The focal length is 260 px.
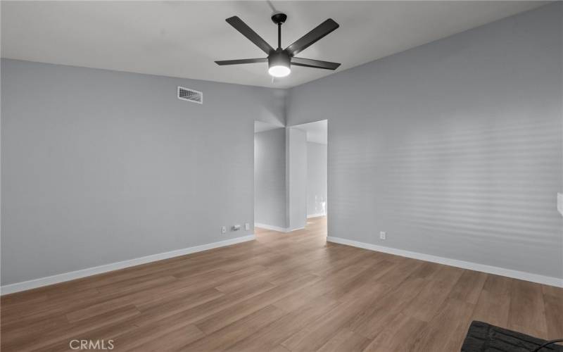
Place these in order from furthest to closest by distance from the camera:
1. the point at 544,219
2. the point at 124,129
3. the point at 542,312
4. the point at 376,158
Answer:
the point at 376,158 → the point at 124,129 → the point at 544,219 → the point at 542,312

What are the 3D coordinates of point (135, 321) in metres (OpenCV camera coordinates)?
(-1.31, 1.30, 2.31)

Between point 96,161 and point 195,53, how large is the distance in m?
1.97

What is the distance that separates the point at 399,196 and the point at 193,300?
3.32m

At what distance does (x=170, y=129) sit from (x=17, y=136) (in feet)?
5.74

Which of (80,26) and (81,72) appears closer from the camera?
(80,26)

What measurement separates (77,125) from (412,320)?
4.39 m

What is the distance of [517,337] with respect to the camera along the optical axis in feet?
6.34

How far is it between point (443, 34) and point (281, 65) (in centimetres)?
251

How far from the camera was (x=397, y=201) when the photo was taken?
4.18 metres

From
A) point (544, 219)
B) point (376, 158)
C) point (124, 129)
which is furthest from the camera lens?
point (376, 158)

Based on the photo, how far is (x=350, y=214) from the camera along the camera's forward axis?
4.75 m

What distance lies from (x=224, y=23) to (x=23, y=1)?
1714mm

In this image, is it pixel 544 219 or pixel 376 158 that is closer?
pixel 544 219

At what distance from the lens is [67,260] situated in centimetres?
325

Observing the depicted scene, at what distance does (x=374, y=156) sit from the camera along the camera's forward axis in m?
4.48

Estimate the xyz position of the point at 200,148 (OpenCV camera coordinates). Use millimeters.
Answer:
(-1413, -475, 4520)

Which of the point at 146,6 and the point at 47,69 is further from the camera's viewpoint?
the point at 47,69

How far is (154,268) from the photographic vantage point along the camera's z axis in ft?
12.0

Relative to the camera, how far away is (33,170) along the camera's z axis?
3.04m

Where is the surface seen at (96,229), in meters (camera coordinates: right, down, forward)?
(-2.48, 0.71, 3.45)

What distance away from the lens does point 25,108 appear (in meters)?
3.01

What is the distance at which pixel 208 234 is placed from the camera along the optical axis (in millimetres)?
4594
